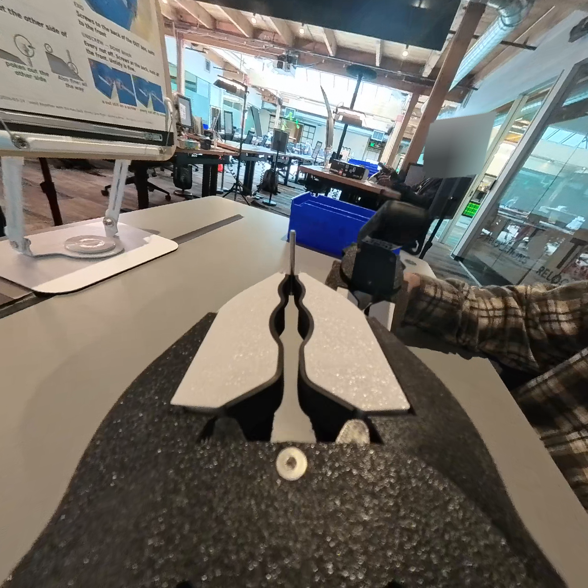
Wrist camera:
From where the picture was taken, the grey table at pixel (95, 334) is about 26 cm away.
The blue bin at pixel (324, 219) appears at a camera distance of 60 cm.
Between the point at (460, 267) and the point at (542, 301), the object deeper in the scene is the point at (460, 267).
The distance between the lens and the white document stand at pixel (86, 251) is 36 cm.
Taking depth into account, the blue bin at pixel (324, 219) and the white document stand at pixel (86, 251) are 47 cm apart.
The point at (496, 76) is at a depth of 467 cm.
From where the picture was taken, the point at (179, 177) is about 319 cm away.
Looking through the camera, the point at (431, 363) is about 35 cm away.
